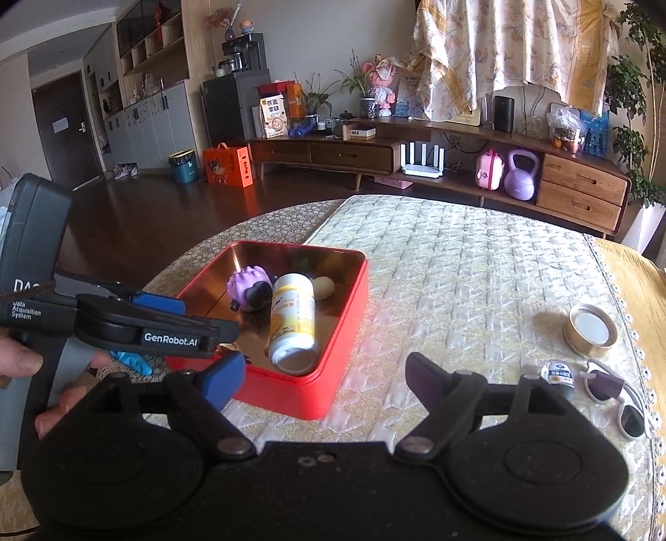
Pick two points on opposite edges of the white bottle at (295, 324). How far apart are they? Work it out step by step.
Actual span ≈ 4.0 cm
Opposite edges: (270, 324), (314, 324)
Span in pixels = 314 - 270 = 44 px
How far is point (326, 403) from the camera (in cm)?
25.4
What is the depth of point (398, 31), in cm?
138.1
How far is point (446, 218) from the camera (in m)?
0.526
